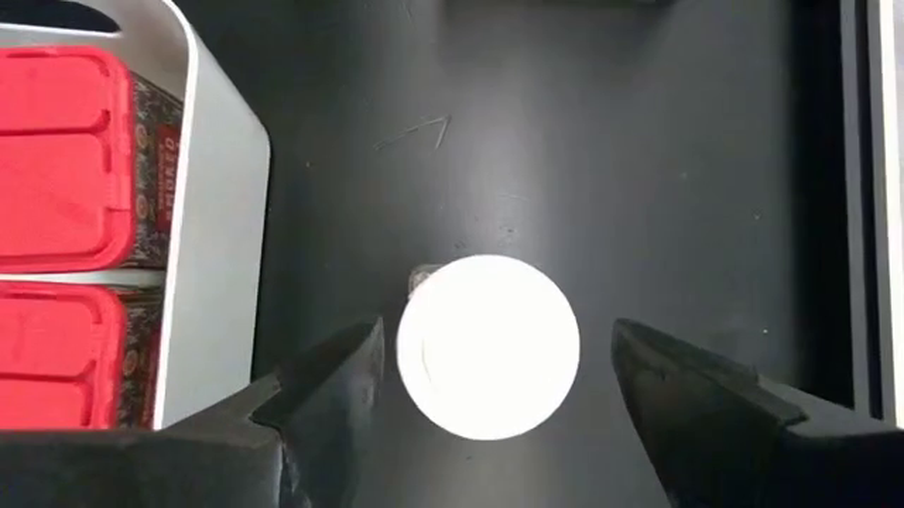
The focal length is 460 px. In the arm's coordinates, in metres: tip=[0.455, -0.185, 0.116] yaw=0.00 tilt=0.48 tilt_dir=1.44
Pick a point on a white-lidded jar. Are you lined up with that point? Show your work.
White-lidded jar: at (486, 346)
Going straight down, the gripper lands at: (497, 333)
Offset right in the image ≈ -0.002 m
Offset up in the image ≈ -0.004 m
Image right, in the arm's axes = (cos(yaw), sin(yaw)) = (cos(0.00), sin(0.00)) = (1.000, 0.000)
Image up, in the arm's axes = (-sin(yaw), cos(yaw)) = (0.000, 1.000)
Move = offset right × image right + offset up × image up = -0.002 × (1.000, 0.000) + (-0.004) × (0.000, 1.000) = (-0.002, -0.004) m
Goal = tip + move = (0.455, -0.185) + (-0.002, -0.004) = (0.453, -0.189) m
Distance to move = √((-0.002)² + (-0.004)²) = 0.004 m
Lined up (within 0.02 m)? 0.004 < 0.02, so yes
